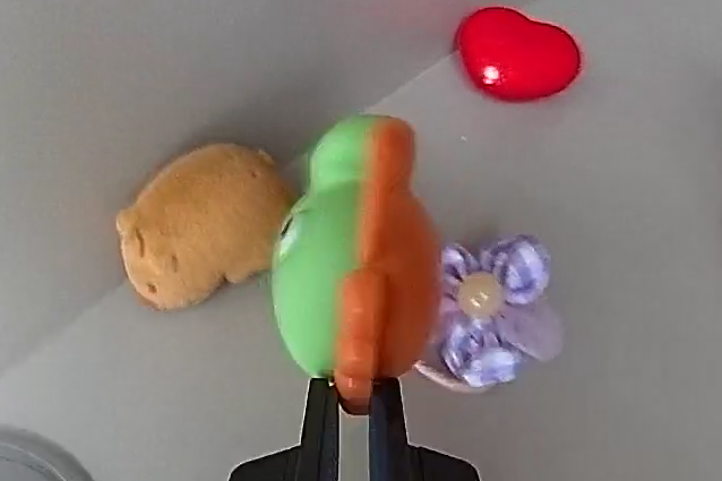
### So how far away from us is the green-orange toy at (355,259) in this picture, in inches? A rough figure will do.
4 in

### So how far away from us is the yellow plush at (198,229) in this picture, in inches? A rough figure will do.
6 in

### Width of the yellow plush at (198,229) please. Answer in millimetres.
44 mm

